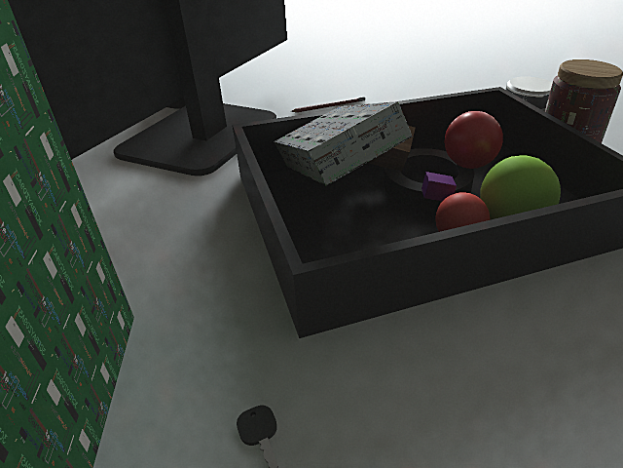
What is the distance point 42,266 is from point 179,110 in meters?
0.57

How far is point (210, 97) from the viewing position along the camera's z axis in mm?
699

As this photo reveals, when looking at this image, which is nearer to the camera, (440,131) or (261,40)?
(440,131)

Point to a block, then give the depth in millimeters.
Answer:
(438, 186), 509 millimeters

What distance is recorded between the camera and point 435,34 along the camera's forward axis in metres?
1.20

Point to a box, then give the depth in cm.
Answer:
[344,139], 42.8 cm

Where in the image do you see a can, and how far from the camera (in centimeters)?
[531,90], 77.3 centimeters

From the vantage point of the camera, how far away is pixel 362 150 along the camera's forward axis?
43.4 centimetres

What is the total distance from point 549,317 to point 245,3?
66.1cm

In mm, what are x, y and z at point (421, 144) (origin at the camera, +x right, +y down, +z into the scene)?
(166, -133, 686)

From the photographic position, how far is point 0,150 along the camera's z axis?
0.26m

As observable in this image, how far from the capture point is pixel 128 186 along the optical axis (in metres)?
0.63

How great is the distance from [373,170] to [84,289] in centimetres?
40.3

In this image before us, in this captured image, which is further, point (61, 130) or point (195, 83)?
point (195, 83)

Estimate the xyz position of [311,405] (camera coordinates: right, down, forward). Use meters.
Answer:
(0.000, 0.131, 0.359)

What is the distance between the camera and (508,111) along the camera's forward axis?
657 millimetres

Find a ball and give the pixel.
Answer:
(460, 212)

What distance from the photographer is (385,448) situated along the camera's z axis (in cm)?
32.7

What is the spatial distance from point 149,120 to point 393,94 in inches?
17.21

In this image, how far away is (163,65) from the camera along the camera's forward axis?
63.6cm
